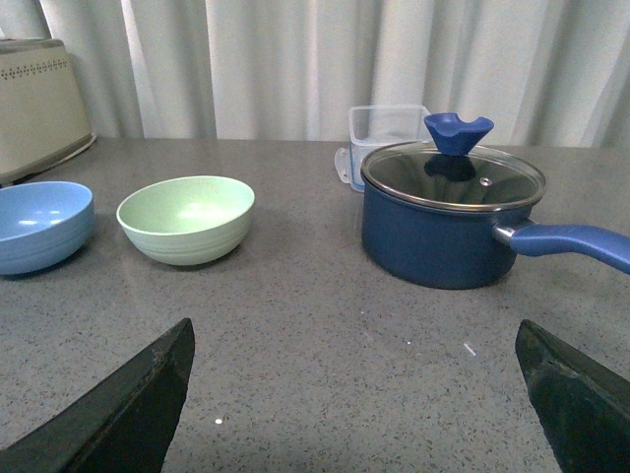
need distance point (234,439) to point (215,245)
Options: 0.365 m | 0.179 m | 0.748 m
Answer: 0.179 m
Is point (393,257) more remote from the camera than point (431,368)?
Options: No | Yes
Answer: Yes
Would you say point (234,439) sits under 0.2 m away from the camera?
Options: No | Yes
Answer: No
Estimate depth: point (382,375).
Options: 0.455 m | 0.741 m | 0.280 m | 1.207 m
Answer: 0.280 m
